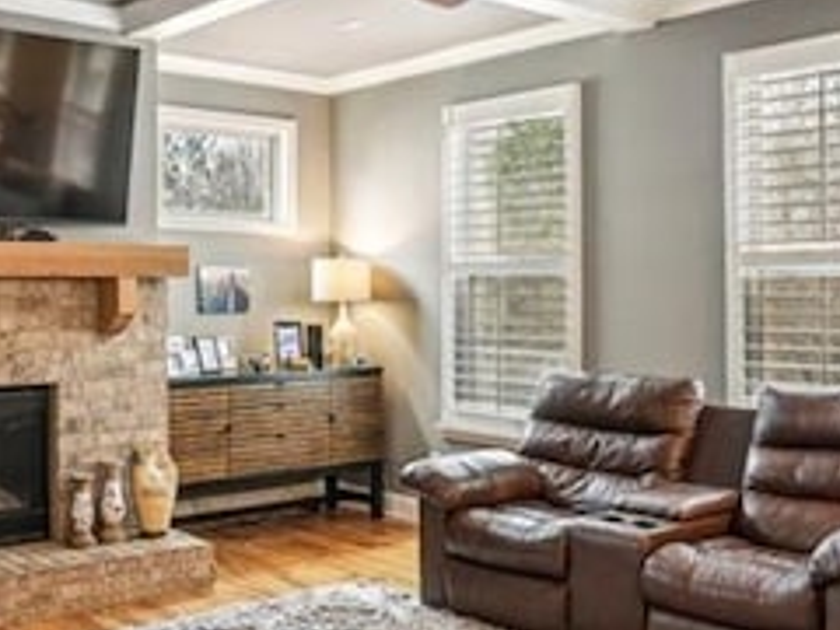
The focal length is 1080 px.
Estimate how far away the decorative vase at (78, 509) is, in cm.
496.5
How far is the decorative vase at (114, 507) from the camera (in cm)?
509.4
